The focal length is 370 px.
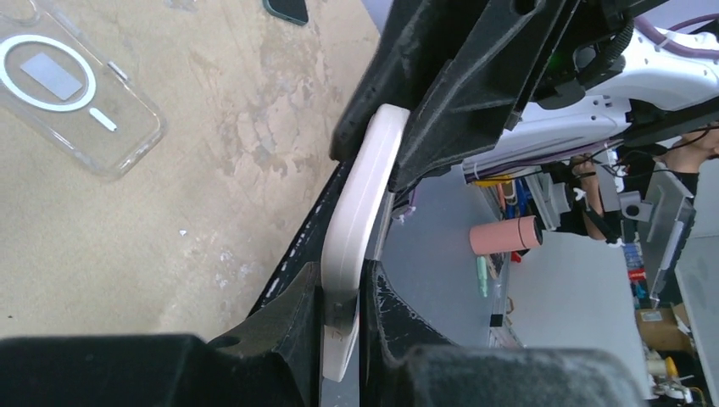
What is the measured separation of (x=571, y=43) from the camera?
0.236m

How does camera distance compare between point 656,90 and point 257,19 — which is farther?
point 257,19

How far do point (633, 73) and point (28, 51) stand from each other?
47.0cm

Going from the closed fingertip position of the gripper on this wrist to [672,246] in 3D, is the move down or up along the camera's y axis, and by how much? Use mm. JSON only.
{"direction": "down", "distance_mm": 36}

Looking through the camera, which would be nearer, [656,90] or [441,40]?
[441,40]

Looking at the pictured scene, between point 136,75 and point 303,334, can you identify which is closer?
point 303,334

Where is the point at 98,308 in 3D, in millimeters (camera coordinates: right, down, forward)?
(-188, 71, 254)

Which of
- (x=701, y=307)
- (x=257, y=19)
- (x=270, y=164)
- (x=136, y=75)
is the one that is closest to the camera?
(x=136, y=75)

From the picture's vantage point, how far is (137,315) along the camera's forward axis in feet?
0.893

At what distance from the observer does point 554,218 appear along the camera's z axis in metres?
1.374

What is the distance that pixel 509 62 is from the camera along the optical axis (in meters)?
0.147

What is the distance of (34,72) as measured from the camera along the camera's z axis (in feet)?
0.822

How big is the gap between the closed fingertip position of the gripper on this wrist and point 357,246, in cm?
4.9

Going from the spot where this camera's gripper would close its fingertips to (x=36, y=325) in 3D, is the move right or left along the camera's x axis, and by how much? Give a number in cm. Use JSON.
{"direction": "left", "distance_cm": 19.9}

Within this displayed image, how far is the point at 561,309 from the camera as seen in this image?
8.422 feet

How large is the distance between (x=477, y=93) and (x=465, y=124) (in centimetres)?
1.6

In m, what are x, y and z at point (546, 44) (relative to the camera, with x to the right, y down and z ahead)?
(0.079, -0.070, 0.157)

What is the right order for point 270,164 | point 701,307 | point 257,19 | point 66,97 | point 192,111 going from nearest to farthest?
point 66,97 < point 192,111 < point 270,164 < point 257,19 < point 701,307

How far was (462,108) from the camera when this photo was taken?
0.143 meters

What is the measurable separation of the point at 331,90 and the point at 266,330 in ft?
1.578

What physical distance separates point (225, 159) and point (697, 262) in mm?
3485

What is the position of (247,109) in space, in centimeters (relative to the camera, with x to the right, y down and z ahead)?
(-12.7, -10.5, 39.3)

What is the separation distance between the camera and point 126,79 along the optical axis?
0.963 ft

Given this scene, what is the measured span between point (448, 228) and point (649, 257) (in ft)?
1.169

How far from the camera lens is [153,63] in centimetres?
31.9

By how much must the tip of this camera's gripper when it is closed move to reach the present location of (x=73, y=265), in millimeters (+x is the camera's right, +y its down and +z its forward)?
(-192, 15, 99)

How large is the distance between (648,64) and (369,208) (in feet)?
1.122
